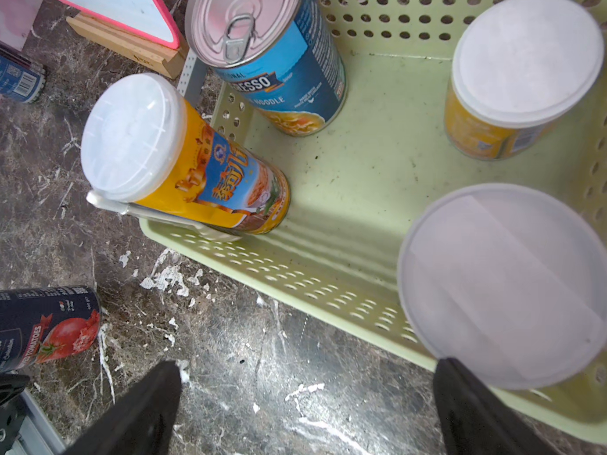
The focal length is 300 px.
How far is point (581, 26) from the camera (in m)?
0.145
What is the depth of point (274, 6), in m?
0.176
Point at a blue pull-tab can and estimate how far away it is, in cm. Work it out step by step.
Position in the image: (263, 37)
Endpoints: (206, 64), (323, 18)
Apparent size = √((323 - 206)² + (64 - 18)²) = 126 px
Real size ≈ 8.0 cm
Depth = focal length · real size / apparent size = 300 · 8.0 / 126 = 19.0 cm
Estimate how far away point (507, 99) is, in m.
0.153
